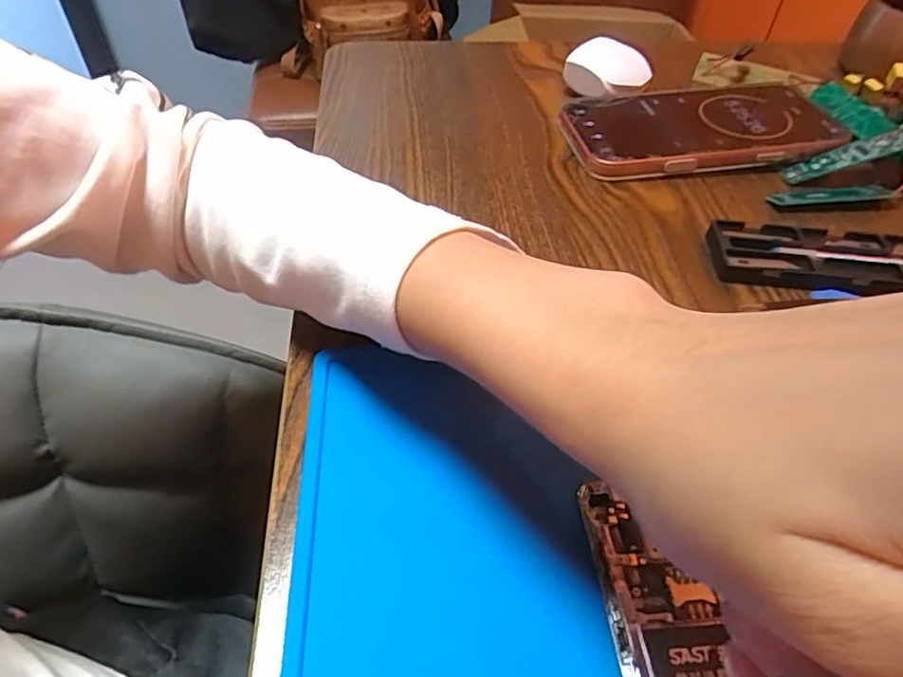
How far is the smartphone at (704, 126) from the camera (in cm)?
37.1
